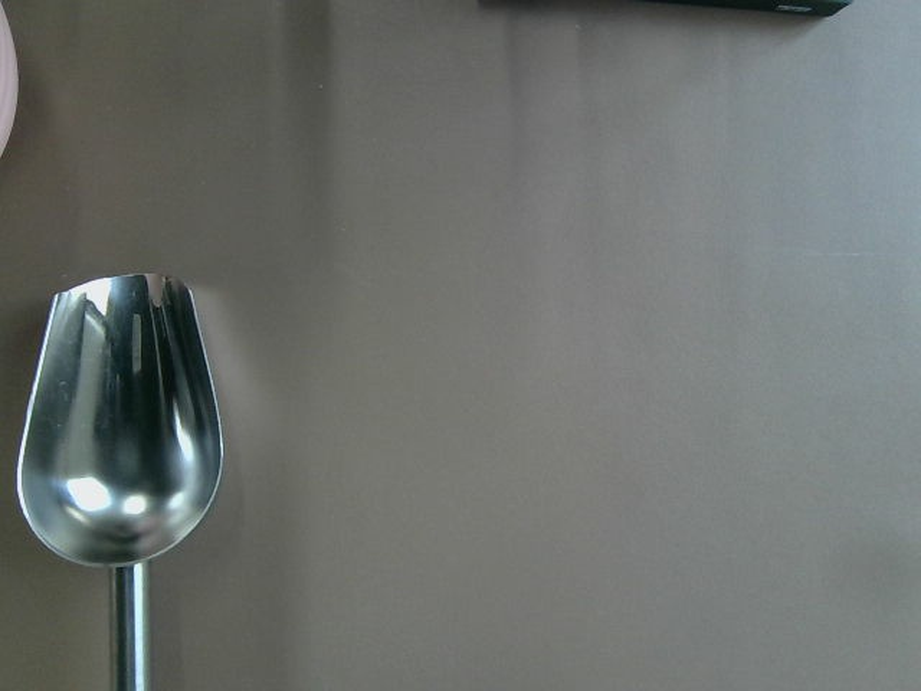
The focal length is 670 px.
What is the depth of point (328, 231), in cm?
36.9
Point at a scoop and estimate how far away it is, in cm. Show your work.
Position in the image: (123, 418)
Endpoints: (19, 459), (213, 498)
Apparent size = sqrt((213 - 19)**2 + (498 - 459)**2) = 198 px
True size ~ 9.5 cm
Depth = focal length * true size / apparent size = 670 * 9.5 / 198 = 32.1 cm
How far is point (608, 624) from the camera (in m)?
0.381
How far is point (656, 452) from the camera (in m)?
0.383
